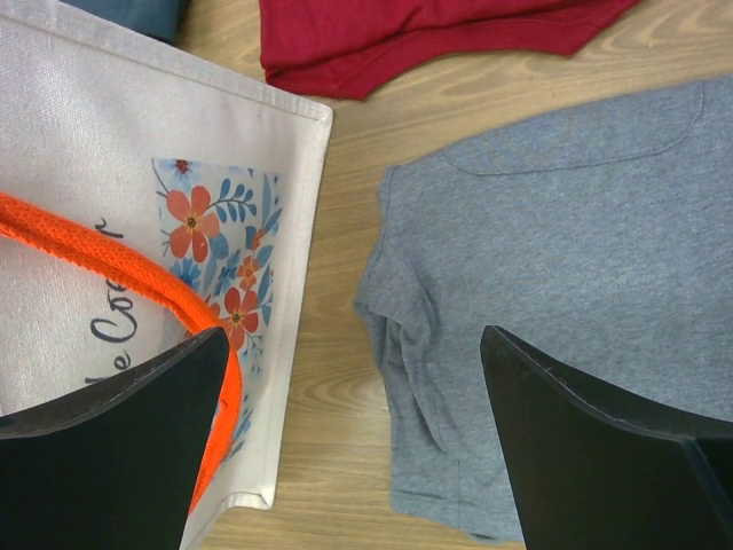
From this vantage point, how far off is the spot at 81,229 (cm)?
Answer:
The depth is 16.7 centimetres.
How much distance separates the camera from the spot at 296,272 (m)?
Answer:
That's 0.355 metres.
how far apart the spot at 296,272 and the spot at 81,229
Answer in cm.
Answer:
Approximately 19.5 centimetres.
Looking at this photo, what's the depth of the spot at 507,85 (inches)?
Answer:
About 11.9 inches.
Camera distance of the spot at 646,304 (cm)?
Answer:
Depth: 25.1 centimetres.
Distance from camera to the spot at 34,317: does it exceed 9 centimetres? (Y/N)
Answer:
Y
